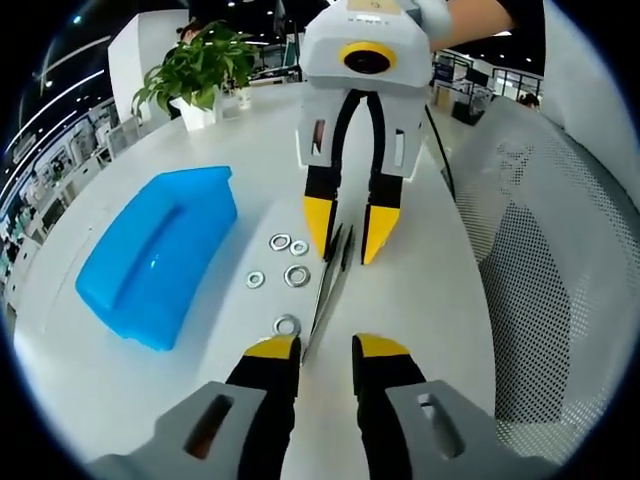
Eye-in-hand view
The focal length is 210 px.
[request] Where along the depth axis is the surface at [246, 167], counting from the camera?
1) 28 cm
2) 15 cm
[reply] 1
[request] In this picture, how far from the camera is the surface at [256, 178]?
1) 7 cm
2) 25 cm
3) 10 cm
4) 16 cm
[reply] 2
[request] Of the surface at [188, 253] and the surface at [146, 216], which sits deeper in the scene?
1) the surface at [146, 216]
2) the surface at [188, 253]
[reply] 1
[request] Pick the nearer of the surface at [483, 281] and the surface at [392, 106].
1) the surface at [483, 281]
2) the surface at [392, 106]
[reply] 2
